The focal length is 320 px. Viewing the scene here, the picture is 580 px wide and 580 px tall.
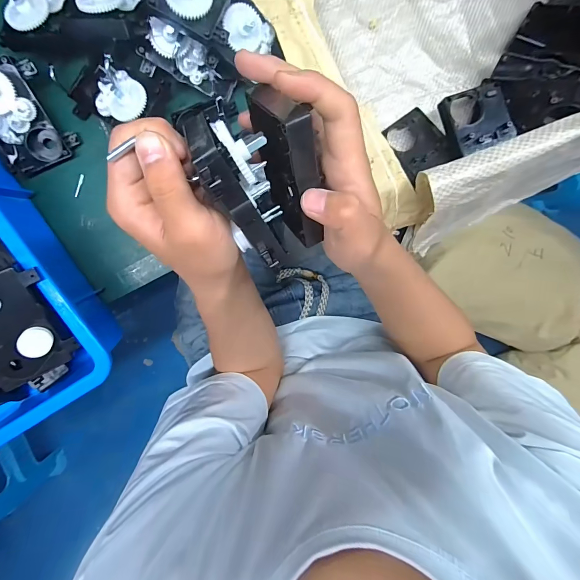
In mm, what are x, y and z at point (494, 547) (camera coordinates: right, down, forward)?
(111, 140, 203)

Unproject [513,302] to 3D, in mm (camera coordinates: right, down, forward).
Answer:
(657, 29, 1034)

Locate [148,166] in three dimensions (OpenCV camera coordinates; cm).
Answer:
(-7.6, -6.7, 16.4)

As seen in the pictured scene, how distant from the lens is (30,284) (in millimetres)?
268

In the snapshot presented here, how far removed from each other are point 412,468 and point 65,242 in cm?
41.4

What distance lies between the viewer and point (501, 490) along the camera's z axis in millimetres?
233

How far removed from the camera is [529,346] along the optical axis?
1.077 meters

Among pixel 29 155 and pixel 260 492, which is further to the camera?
pixel 29 155

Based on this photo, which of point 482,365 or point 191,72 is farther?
point 482,365

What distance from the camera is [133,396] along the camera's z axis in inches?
46.54

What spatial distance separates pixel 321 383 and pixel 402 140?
312 millimetres

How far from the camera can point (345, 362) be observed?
1.373 feet

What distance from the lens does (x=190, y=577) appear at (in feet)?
0.710

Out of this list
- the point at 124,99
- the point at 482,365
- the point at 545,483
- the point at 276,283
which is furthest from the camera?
the point at 276,283

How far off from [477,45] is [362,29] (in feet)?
0.467

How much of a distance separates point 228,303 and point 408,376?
18.6 centimetres

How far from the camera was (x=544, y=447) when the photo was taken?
10.29 inches

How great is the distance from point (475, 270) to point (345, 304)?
70.8 centimetres

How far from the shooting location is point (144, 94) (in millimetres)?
296

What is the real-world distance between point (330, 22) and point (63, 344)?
1.457 feet

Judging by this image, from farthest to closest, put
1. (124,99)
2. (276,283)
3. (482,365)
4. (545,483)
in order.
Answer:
1. (276,283)
2. (482,365)
3. (124,99)
4. (545,483)

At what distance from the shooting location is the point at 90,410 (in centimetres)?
115.4

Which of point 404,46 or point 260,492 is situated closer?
point 260,492
